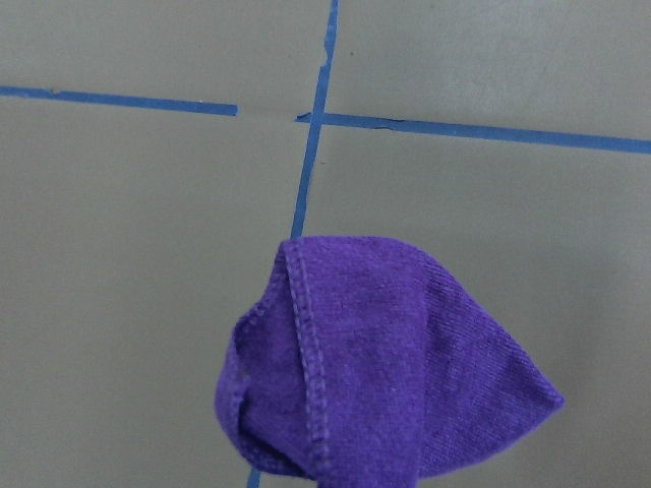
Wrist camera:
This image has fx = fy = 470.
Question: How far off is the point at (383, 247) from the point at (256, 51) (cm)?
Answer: 27.2cm

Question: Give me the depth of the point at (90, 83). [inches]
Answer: 17.5in

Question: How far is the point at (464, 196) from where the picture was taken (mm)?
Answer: 367mm

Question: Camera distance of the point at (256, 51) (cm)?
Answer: 41.4cm

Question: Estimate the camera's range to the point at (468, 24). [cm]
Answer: 37.9cm

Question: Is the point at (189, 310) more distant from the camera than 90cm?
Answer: no

